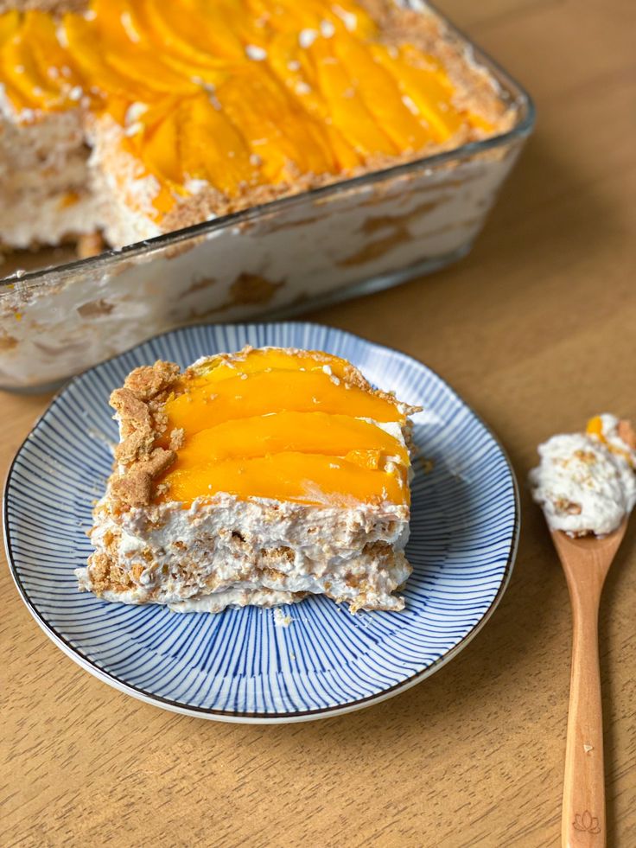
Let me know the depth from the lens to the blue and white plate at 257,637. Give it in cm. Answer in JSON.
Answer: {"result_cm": 41.0}
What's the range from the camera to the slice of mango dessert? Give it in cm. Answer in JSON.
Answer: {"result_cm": 39.4}
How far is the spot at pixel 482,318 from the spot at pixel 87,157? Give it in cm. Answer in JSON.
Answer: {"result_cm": 17.7}
